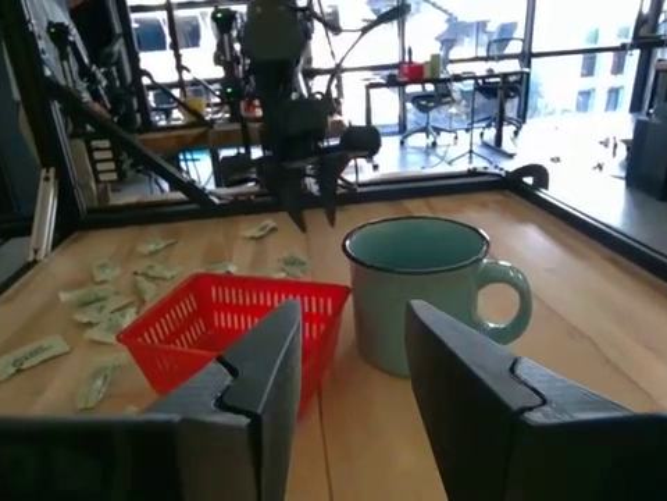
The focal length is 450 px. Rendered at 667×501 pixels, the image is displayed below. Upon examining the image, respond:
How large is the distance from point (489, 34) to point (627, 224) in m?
2.448

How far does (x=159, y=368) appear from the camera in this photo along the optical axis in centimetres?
32.7

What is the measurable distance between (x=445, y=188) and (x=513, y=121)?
162.03 inches

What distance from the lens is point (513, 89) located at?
14.243ft

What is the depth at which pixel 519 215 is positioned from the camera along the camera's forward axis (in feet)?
2.171

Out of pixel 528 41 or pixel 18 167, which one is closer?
pixel 18 167

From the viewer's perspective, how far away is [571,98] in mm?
4266

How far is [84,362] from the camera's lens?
0.395 metres

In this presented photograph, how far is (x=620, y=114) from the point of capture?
4.191 m

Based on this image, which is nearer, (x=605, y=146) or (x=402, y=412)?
(x=402, y=412)

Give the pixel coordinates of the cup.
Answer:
(424,291)

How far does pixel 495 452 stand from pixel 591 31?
5.105m

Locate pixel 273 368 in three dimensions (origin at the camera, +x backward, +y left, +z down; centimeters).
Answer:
(-7.1, 1.0, 1.8)

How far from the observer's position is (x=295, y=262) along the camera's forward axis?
0.562m

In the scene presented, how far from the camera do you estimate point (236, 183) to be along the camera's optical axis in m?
0.503

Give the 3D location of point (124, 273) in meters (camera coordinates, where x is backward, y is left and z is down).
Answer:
(-0.561, 0.263, 0.029)

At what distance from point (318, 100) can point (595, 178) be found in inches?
145.56

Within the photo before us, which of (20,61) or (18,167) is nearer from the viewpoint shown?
(20,61)
